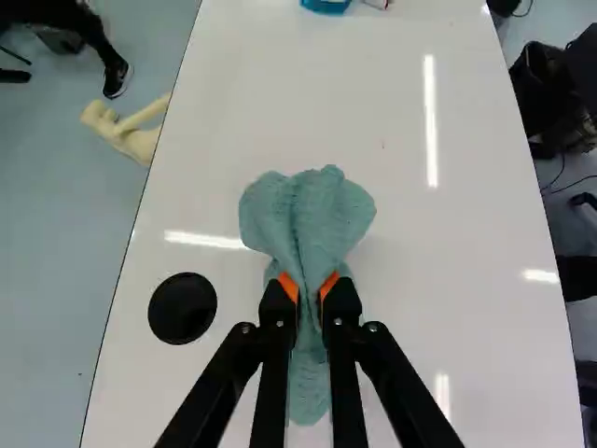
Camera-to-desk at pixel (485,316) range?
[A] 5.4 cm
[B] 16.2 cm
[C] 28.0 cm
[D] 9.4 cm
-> C
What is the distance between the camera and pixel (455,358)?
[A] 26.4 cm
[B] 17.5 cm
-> A
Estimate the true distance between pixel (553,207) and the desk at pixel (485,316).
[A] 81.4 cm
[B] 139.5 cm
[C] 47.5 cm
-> B
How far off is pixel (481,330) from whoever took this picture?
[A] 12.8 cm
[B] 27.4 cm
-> B
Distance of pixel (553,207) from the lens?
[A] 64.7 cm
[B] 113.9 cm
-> B
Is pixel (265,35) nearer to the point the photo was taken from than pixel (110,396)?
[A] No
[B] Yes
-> A
